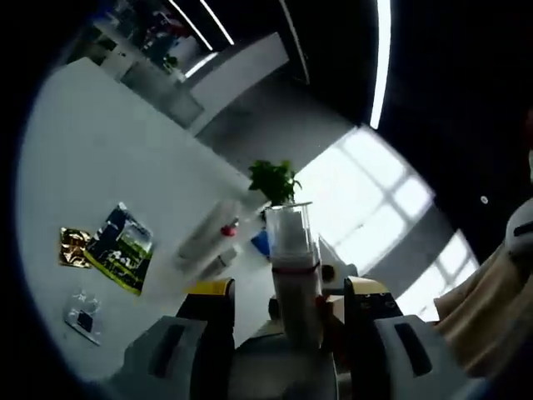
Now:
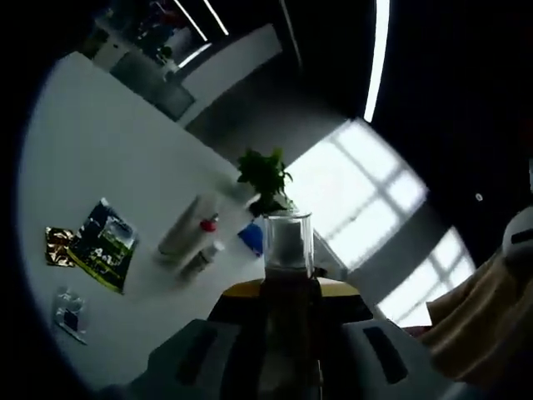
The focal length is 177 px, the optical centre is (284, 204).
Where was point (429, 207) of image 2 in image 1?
[435, 212]
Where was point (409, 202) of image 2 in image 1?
[416, 209]
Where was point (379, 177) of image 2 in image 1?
[386, 184]
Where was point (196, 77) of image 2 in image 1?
[205, 86]
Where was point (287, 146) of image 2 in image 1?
[296, 154]
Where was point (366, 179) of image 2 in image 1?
[373, 186]
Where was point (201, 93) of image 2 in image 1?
[210, 102]
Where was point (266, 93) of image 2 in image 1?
[273, 102]
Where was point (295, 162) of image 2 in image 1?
[303, 169]
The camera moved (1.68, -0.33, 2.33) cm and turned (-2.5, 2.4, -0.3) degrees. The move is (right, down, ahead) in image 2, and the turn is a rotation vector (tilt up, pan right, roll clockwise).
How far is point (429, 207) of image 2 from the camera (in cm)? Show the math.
Match in image 1: (435, 212)
Lens distortion: too large to triangulate
Depth by eye ≈ 188.7 cm
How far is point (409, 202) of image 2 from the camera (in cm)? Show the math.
Match in image 1: (416, 209)
Lens distortion: too large to triangulate
Depth by eye ≈ 199.8 cm
